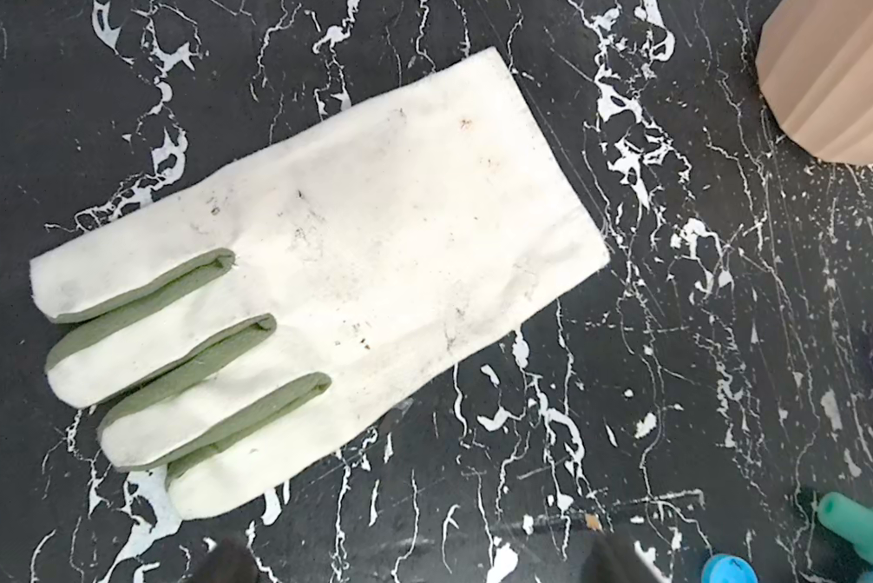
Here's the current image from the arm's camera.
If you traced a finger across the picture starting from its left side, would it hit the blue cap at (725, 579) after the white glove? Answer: Yes
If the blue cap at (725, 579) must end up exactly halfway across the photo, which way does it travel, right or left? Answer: Left
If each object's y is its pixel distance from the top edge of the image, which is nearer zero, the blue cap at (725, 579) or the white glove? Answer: The white glove
